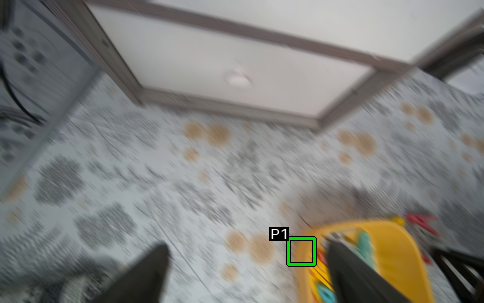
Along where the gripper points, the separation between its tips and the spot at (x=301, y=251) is 8.9 centimeters.
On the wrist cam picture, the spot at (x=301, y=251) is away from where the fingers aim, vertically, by 13.2 centimeters down.
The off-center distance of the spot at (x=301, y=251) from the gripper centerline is 7.8 centimeters to the right.
